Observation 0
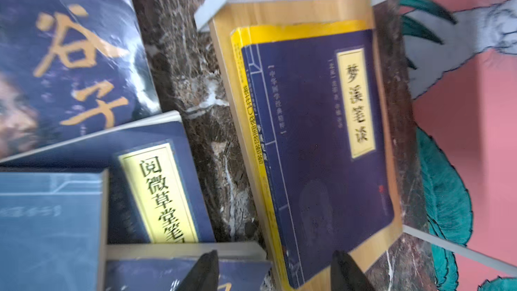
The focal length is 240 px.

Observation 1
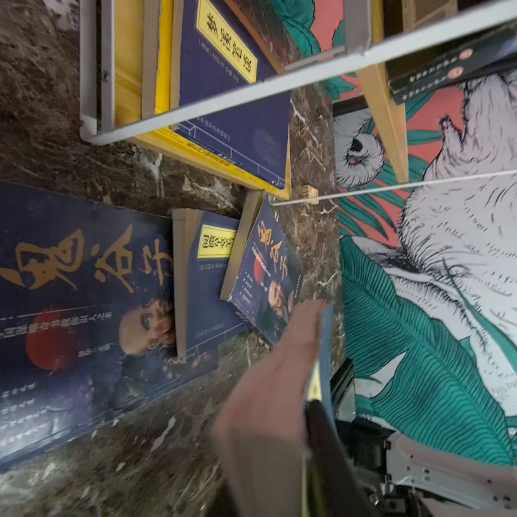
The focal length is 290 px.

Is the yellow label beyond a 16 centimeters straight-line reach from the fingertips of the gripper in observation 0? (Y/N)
N

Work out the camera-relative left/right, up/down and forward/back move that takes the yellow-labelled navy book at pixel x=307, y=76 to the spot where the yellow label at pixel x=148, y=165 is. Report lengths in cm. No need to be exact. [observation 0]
left 11 centimeters / down 6 centimeters / back 3 centimeters

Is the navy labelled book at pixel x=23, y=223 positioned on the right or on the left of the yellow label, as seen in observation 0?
left

